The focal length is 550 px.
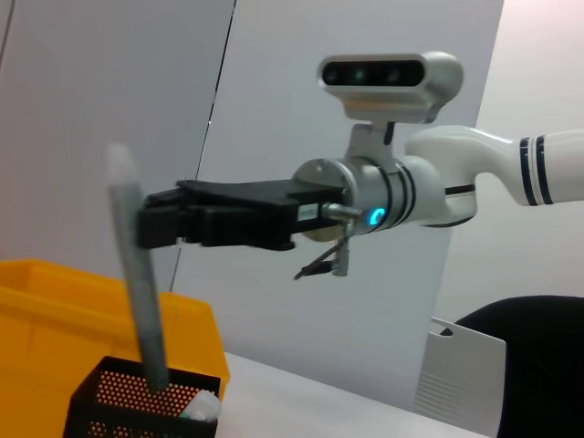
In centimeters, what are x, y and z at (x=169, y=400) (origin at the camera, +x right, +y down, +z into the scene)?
(-7.0, 10.7, 33.5)

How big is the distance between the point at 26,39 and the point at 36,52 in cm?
1.6

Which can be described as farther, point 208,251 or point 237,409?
point 208,251

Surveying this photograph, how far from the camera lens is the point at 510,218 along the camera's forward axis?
198.6 cm

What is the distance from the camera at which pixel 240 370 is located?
0.743 metres

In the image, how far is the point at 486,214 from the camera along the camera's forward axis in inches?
78.96

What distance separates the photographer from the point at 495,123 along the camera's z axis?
200.7cm

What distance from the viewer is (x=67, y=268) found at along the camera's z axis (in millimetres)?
542

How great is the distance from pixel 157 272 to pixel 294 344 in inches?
9.32

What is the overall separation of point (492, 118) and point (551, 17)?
40.3cm

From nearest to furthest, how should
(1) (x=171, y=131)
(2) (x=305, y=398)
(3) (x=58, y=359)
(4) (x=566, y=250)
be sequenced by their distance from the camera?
(3) (x=58, y=359)
(2) (x=305, y=398)
(1) (x=171, y=131)
(4) (x=566, y=250)

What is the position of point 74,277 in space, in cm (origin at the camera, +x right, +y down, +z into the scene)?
(-20.3, 5.4, 53.7)

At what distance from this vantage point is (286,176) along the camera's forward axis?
867mm

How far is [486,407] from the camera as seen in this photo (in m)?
1.528

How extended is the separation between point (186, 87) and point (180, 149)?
90 mm

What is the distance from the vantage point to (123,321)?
1.274ft

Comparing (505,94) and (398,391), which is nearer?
(398,391)
